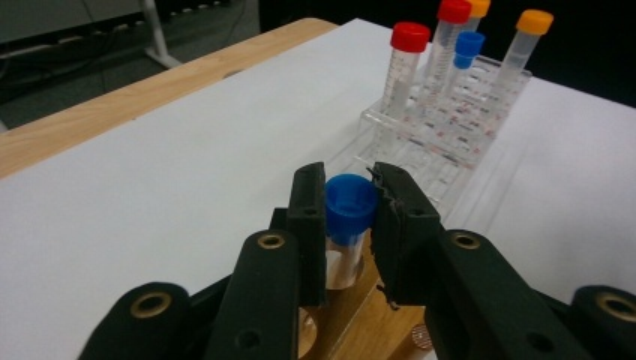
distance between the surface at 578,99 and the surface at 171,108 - 47.5 cm
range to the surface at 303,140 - 30.8 cm
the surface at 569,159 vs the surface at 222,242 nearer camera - the surface at 222,242
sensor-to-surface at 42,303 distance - 18.6 cm
